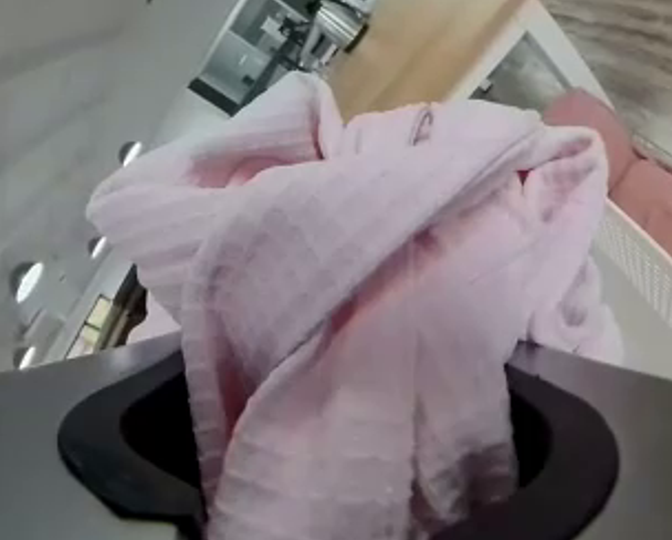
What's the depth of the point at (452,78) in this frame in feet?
About 1.4 ft

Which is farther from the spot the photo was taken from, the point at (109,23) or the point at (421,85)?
The point at (109,23)

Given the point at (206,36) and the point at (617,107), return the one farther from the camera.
The point at (206,36)

